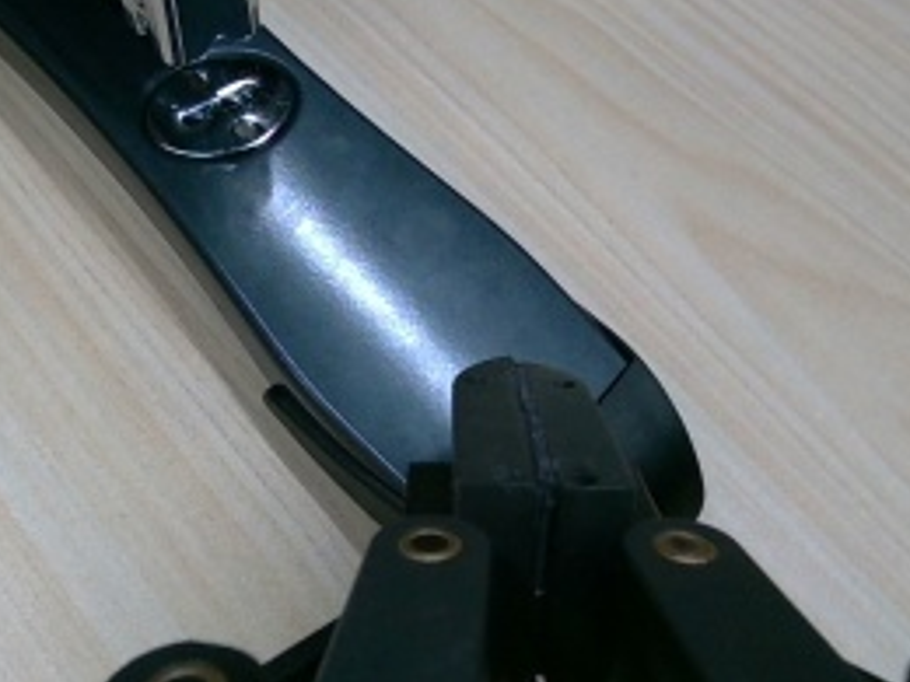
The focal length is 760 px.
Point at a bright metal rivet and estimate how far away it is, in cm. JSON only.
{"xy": [218, 106], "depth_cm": 13.3}
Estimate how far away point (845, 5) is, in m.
0.202
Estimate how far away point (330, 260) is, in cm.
12.4
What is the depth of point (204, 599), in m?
0.114
